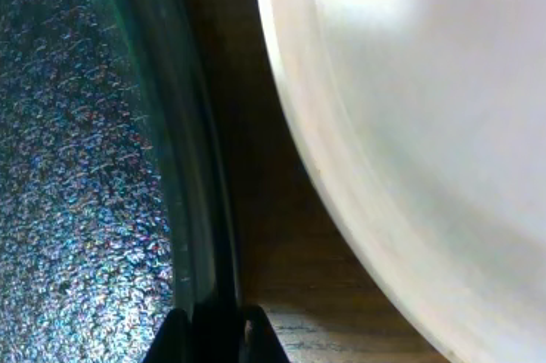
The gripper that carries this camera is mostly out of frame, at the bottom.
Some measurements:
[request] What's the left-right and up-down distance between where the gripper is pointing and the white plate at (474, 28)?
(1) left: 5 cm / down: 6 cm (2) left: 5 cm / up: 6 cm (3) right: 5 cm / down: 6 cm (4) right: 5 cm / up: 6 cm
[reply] 4
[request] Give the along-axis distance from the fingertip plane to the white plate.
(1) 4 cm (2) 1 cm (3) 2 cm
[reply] 3
